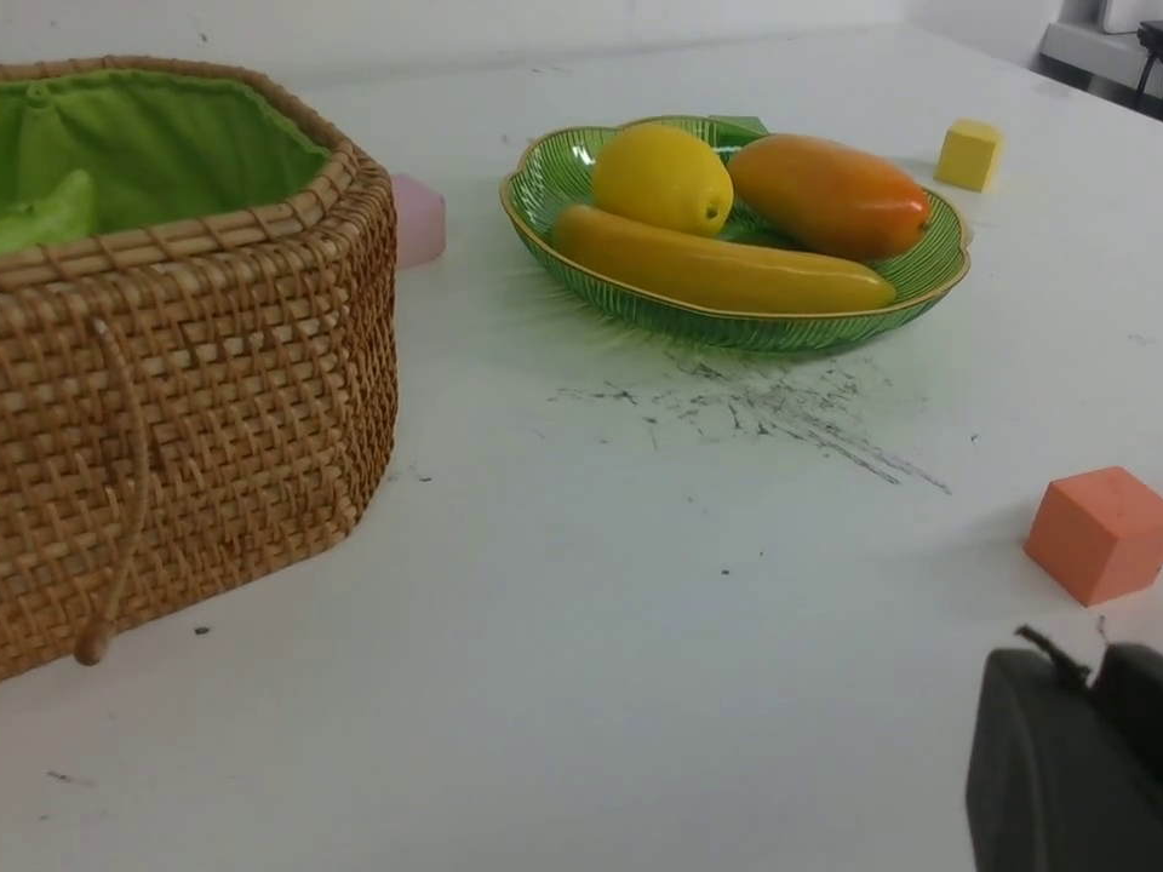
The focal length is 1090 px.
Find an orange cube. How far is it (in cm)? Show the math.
Location: (1101, 532)
Endpoints: (1045, 493), (1156, 576)
Span in the image = √((1156 - 1045)² + (576 - 493)²) = 139 px
Actual span ≈ 5.3 cm
Distance = focal length · actual span / span in the image = 1090 · 5.3 / 139 = 41.6 cm
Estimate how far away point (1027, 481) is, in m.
0.481
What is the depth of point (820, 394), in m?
0.520
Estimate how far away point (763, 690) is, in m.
0.368
